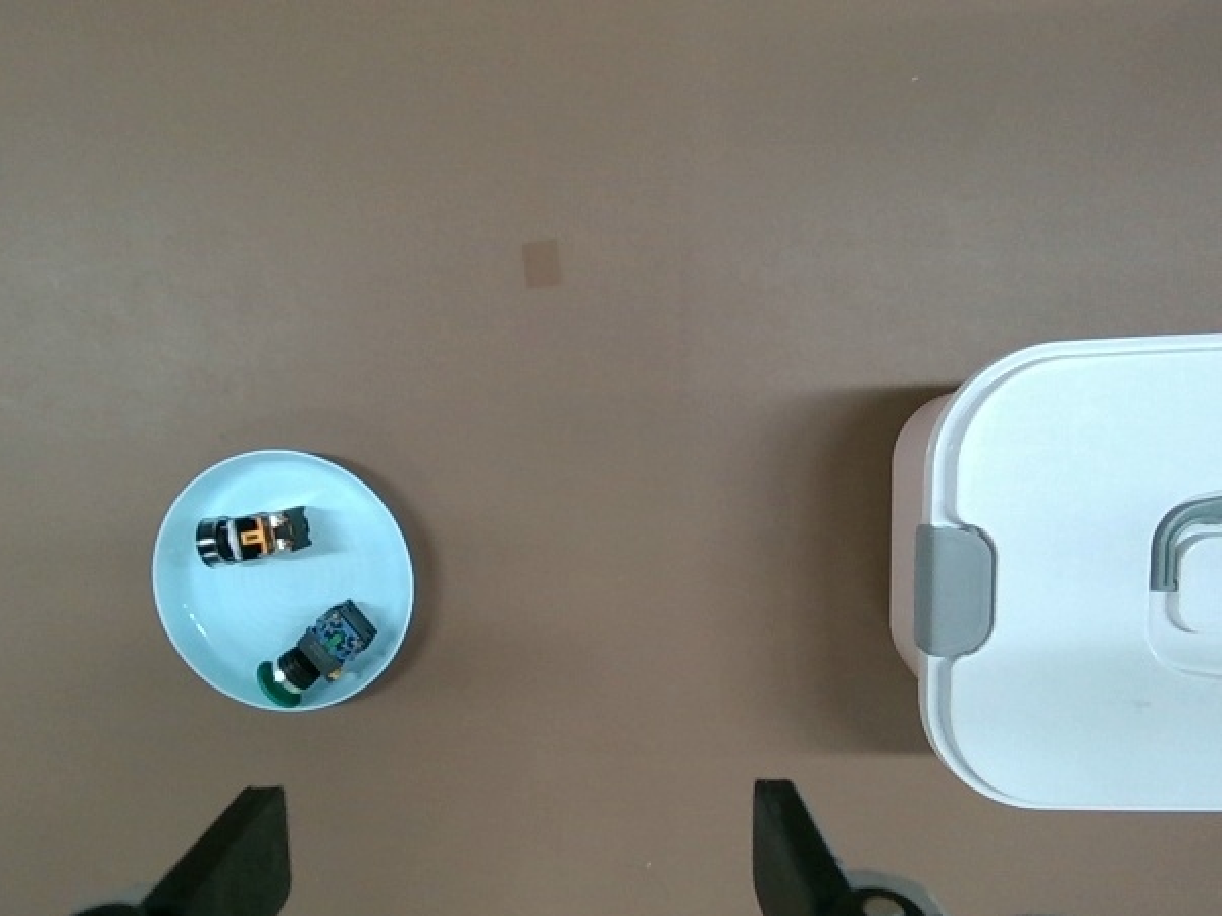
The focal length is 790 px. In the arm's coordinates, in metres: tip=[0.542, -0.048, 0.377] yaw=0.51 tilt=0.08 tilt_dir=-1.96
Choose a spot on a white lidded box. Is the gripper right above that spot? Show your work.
White lidded box: pixel (1080, 574)
Spot straight below the gripper: (594, 512)
Gap right in the picture ≈ 0.243 m
Gap up in the picture ≈ -0.010 m
Picture right, in the arm's axes = (cos(yaw), sin(yaw)) = (cos(0.51), sin(0.51)) = (0.873, 0.488)
Picture up, in the arm's axes = (-sin(yaw), cos(yaw)) = (-0.488, 0.873)
Move = gap right · picture right + gap up · picture up = 0.243 · (0.873, 0.488) + (-0.010) · (-0.488, 0.873) = (0.217, 0.110) m
Target = tip + move = (0.542, -0.048) + (0.217, 0.110) = (0.759, 0.062) m
Length of the move = √(0.217² + 0.110²) = 0.243 m
Lined up (within 0.02 m)? 0.243 ≥ 0.02, so no
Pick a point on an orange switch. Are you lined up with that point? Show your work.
Orange switch: pixel (258, 535)
Spot straight below the gripper: (594, 512)
Gap right in the picture ≈ -0.222 m
Gap up in the picture ≈ -0.008 m
Picture right, in the arm's axes = (cos(yaw), sin(yaw)) = (cos(0.51), sin(0.51)) = (0.873, 0.488)
Picture up, in the arm's axes = (-sin(yaw), cos(yaw)) = (-0.488, 0.873)
Move = gap right · picture right + gap up · picture up = -0.222 · (0.873, 0.488) + (-0.008) · (-0.488, 0.873) = (-0.190, -0.115) m
Target = tip + move = (0.542, -0.048) + (-0.190, -0.115) = (0.352, -0.163) m
Length of the move = √((-0.190)² + (-0.115)²) = 0.222 m
Lined up (within 0.02 m)? 0.222 ≥ 0.02, so no
